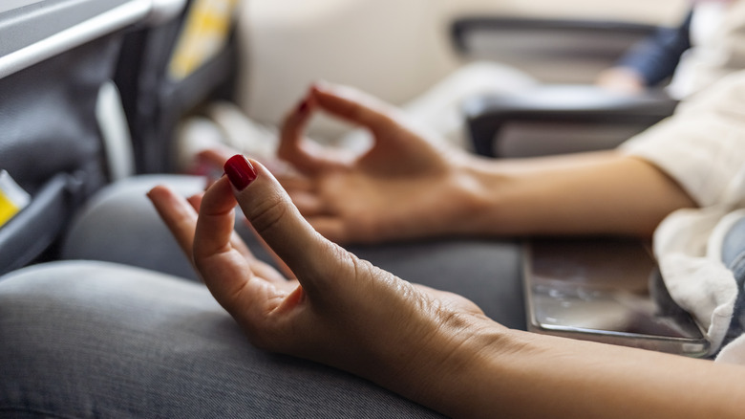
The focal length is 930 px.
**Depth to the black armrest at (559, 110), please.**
701 mm

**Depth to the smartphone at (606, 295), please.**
536 mm

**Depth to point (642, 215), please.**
607 mm

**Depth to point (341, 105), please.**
633 mm

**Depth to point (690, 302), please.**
492 mm

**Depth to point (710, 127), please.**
582 mm

